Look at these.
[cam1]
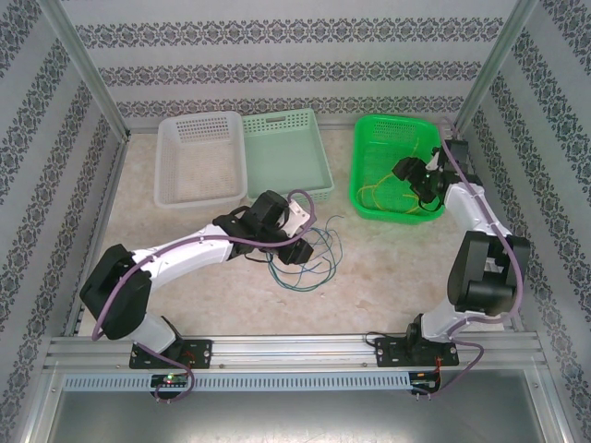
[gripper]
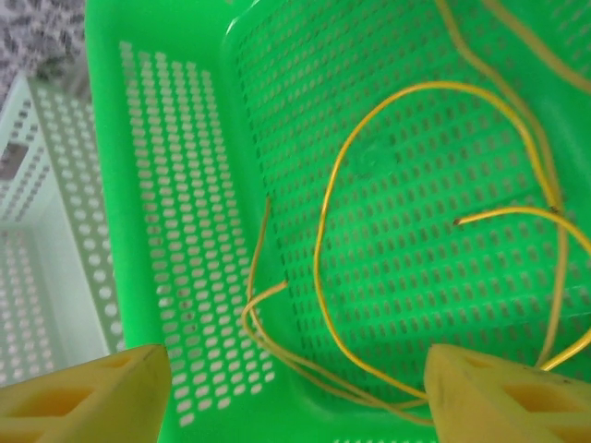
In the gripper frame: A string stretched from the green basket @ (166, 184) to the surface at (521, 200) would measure 20.1 cm.
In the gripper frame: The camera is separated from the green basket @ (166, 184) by 23.1 cm.
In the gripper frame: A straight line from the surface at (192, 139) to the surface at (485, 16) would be 19.0 cm long.
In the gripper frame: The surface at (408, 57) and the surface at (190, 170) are 15.4 cm apart.
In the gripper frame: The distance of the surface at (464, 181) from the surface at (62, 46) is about 40.8 cm.
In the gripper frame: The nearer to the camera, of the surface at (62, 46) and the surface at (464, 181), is the surface at (464, 181).
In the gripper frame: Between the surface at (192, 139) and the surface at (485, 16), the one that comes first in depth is the surface at (485, 16).
